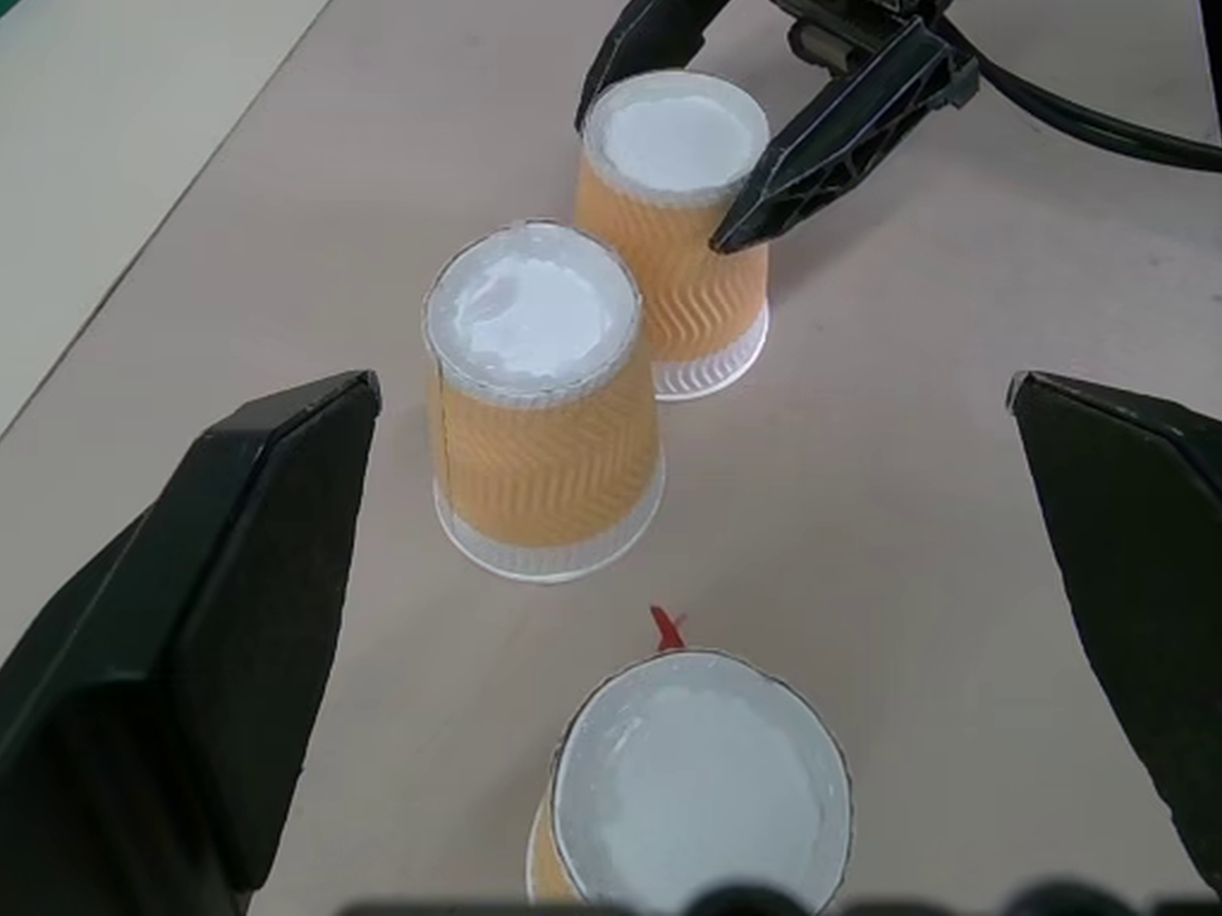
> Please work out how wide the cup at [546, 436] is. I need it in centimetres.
About 5.6 cm.
